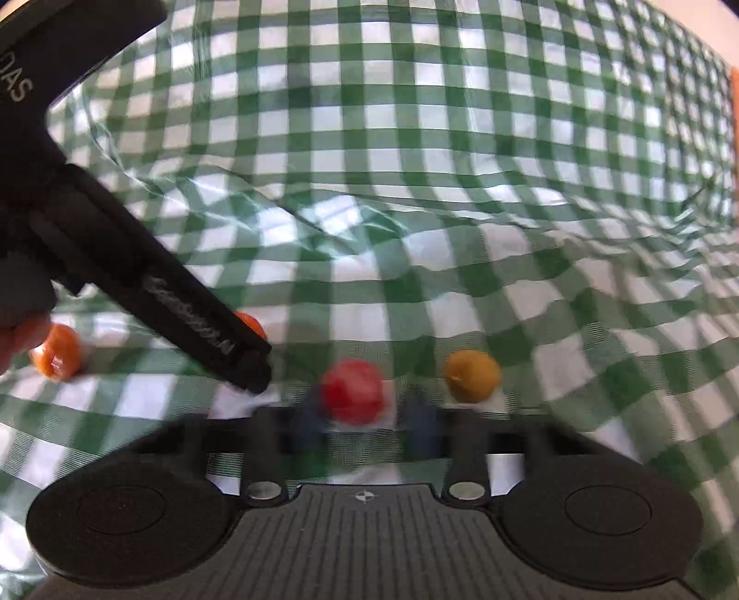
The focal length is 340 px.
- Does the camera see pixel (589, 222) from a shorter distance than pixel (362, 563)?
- no
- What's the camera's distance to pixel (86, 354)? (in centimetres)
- 18 centimeters
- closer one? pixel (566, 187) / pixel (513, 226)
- pixel (513, 226)
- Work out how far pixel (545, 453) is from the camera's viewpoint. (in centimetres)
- 7 centimeters
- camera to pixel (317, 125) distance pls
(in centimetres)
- 35 centimeters
